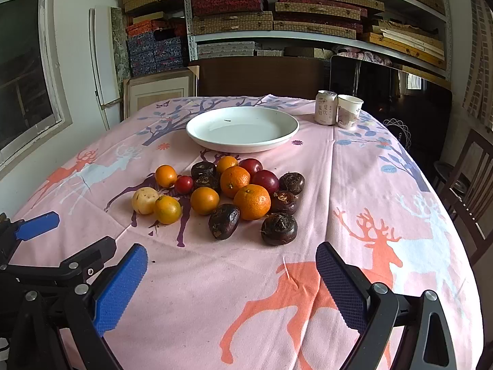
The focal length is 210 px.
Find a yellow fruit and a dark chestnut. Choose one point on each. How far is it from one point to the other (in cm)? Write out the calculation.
Yellow fruit: at (168, 211), depth ≈ 25.7 cm
Dark chestnut: at (224, 218), depth ≈ 23.7 cm
Gap in the image plane ≈ 7.3 cm
Depth gap = 25.7 − 23.7 = 2.0 cm
Straight-line distance = √(gap in the image plane² + depth gap²) = √(7.3² + 2.0²) = 7.6 cm
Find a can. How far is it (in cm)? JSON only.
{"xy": [326, 100], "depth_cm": 48.2}
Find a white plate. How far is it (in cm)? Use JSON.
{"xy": [241, 129], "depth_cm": 49.7}
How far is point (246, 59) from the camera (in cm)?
116.5
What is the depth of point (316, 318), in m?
0.154
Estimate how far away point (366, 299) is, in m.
0.059
